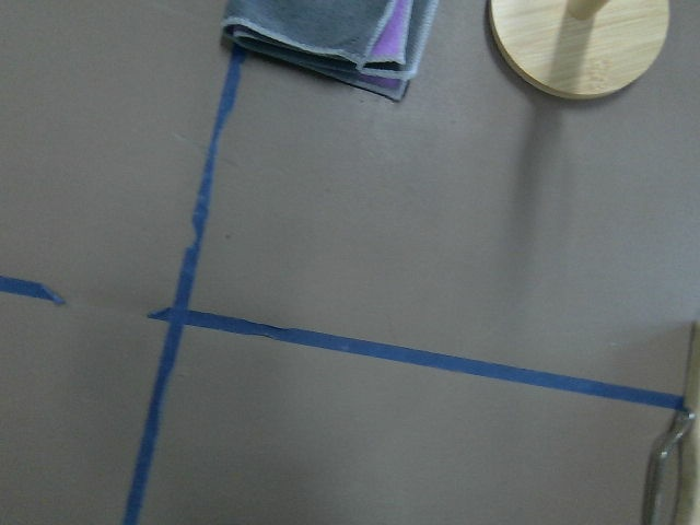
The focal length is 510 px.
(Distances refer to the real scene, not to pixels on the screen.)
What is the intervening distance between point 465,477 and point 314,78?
29.0cm

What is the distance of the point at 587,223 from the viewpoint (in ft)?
1.170

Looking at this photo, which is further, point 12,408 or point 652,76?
point 652,76

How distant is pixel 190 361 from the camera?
33.3cm

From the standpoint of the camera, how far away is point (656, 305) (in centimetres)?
35.6

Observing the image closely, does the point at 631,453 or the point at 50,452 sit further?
the point at 631,453

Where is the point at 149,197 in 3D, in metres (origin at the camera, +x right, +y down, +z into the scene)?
(-0.135, -0.043, 0.339)

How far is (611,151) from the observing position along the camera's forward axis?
0.361 metres

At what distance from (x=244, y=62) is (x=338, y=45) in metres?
0.067

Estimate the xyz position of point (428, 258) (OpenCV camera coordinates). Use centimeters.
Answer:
(5.3, -0.2, 34.7)

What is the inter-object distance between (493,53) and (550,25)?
42mm

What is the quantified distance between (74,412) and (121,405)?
0.030 meters

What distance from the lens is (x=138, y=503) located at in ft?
1.067

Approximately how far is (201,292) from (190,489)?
127 millimetres

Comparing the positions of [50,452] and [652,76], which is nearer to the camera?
[50,452]

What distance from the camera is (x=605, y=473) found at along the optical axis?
13.58 inches

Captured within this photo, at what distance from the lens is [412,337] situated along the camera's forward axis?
0.343 meters

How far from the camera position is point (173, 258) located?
337mm

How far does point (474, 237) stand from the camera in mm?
350

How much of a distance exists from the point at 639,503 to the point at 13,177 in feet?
1.561

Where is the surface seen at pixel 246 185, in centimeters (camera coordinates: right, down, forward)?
(-7.1, -5.1, 34.3)
